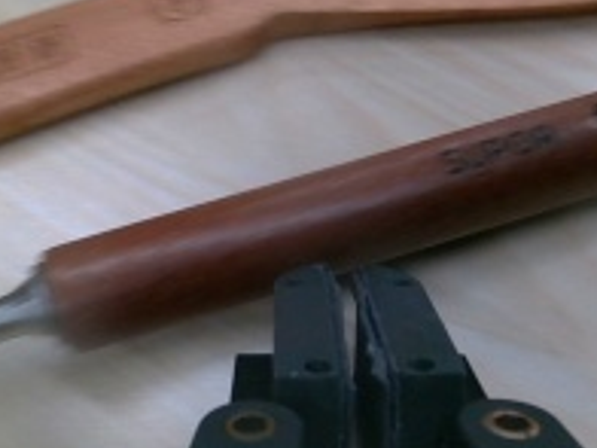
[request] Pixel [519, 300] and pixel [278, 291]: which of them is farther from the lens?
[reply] pixel [519, 300]
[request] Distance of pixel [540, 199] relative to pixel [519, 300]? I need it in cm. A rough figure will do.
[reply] 2 cm
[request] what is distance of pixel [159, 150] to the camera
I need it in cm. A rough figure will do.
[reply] 13 cm
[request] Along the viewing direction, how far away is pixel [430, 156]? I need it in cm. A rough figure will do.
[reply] 11 cm
